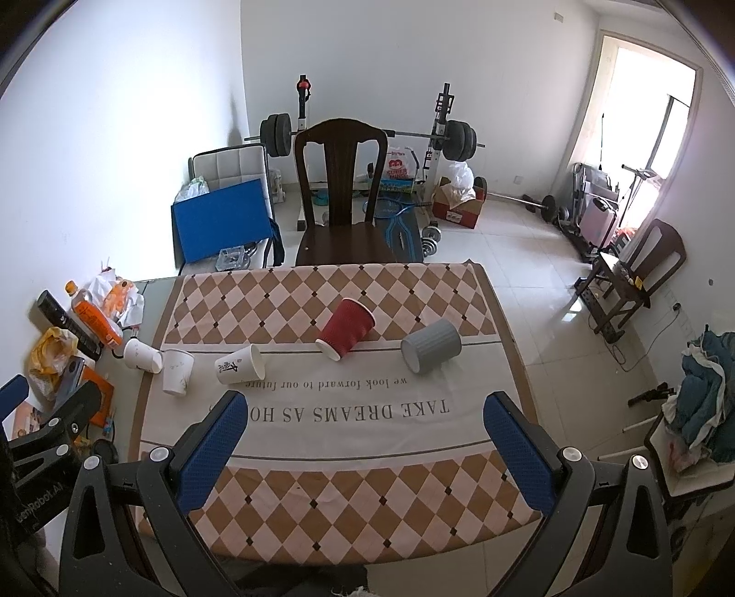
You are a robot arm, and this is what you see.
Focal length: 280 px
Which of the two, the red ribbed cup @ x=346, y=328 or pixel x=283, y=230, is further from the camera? Pixel x=283, y=230
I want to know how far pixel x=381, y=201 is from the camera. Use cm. About 194.9 centimeters
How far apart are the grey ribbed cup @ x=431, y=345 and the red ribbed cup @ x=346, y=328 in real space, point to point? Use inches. About 6.6 inches
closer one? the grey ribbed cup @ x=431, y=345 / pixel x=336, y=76 The grey ribbed cup @ x=431, y=345
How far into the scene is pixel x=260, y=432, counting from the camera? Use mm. About 480 millimeters
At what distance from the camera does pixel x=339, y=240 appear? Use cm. About 134.5 centimeters
